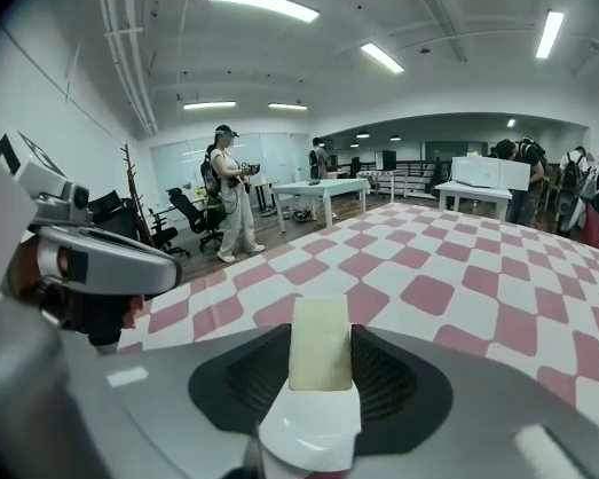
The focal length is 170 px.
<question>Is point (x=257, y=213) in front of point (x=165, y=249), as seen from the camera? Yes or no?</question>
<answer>no</answer>
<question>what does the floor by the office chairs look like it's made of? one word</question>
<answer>wood</answer>
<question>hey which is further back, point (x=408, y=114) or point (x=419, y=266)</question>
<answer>point (x=408, y=114)</answer>
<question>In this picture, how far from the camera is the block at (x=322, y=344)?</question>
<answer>approx. 0.10 m</answer>
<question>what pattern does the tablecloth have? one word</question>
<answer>checkered</answer>
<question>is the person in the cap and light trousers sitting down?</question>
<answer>no, they're standing</answer>
